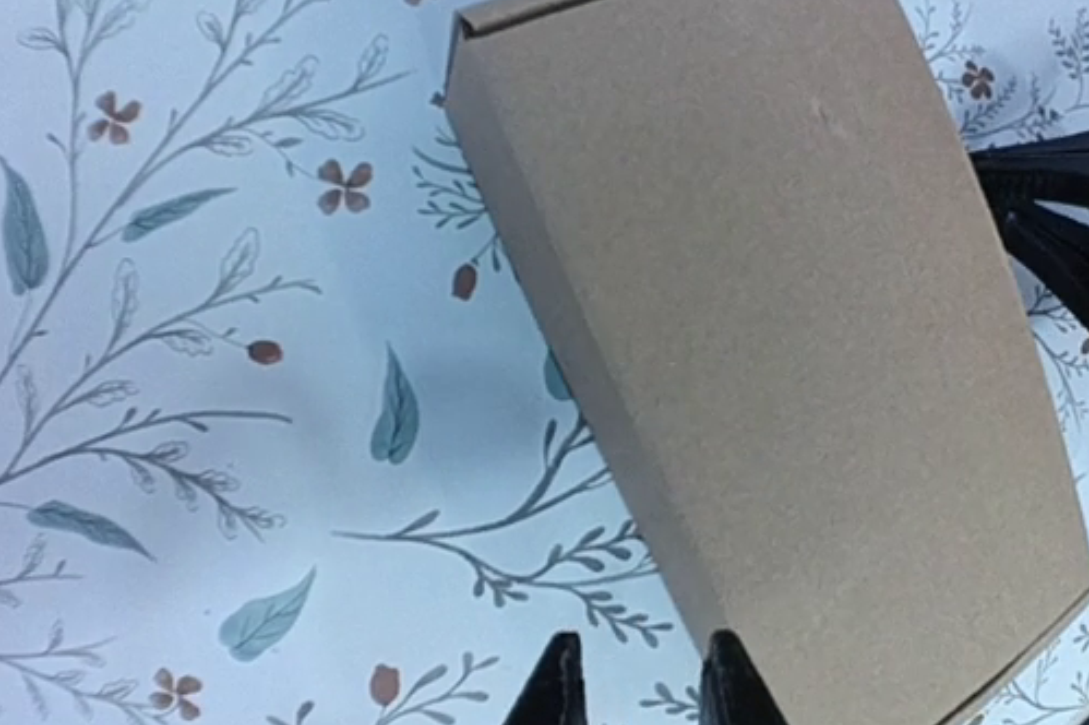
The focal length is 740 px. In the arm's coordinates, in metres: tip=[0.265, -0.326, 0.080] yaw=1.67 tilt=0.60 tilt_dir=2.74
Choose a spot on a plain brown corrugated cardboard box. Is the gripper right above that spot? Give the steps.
Plain brown corrugated cardboard box: pixel (705, 129)
Spot straight below the gripper: (538, 528)
Error right in the picture ~ 0.020 m
Error up in the picture ~ 0.083 m
Picture right, in the arm's axes = (cos(yaw), sin(yaw)) = (cos(1.67), sin(1.67)) = (-0.099, 0.995)
Picture up, in the arm's axes = (-sin(yaw), cos(yaw)) = (-0.995, -0.099)
Move = error right * picture right + error up * picture up = 0.020 * (-0.099, 0.995) + 0.083 * (-0.995, -0.099) = (-0.085, 0.012) m
Goal = tip + move = (0.265, -0.326) + (-0.085, 0.012) = (0.180, -0.314) m
Length of the move = sqrt((-0.085)**2 + 0.012**2) = 0.086 m
Lined up (within 0.02 m)? 0.086 >= 0.02, so no
